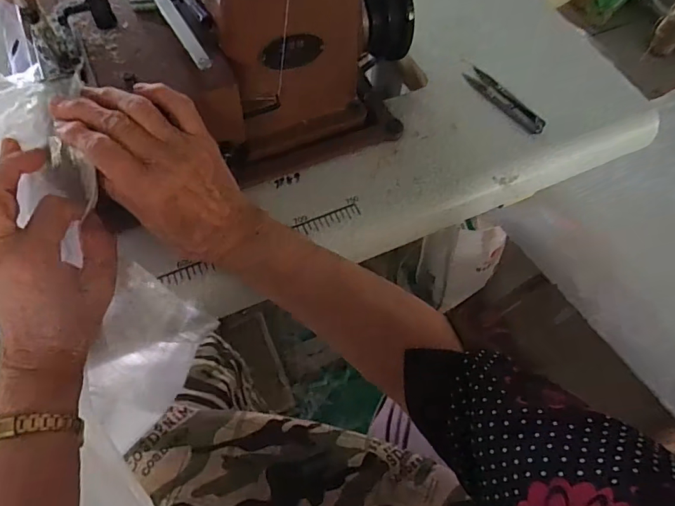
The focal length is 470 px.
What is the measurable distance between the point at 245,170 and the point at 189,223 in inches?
4.04

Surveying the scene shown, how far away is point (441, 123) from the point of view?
460 millimetres

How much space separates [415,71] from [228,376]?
1.497 feet

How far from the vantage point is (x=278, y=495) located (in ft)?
1.601

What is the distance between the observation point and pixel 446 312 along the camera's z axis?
1.119 meters

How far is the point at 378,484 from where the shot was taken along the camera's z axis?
19.59 inches

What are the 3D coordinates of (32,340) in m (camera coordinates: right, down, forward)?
(-0.199, 0.057, 0.303)

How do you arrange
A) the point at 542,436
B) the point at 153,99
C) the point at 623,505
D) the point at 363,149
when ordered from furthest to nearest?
the point at 363,149 → the point at 153,99 → the point at 542,436 → the point at 623,505

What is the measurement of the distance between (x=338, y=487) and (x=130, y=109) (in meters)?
0.418

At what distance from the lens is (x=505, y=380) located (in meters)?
0.287

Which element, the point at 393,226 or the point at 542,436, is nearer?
the point at 542,436

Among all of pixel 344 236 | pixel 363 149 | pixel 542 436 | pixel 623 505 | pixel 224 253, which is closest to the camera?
pixel 623 505

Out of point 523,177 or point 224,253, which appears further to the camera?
point 523,177

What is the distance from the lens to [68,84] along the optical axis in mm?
326

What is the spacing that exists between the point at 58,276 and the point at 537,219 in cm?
65.0

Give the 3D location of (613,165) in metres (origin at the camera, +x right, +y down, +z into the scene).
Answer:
(0.439, -0.140, 0.740)

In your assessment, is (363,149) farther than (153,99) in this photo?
Yes

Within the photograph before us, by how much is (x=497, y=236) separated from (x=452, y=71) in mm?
574

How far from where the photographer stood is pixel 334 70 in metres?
0.406

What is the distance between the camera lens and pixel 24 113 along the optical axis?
1.053 feet

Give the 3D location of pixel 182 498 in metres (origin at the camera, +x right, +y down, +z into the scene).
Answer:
(-0.150, 0.236, 0.448)

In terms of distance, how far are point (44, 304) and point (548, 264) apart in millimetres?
653

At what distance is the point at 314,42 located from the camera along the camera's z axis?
0.371 metres
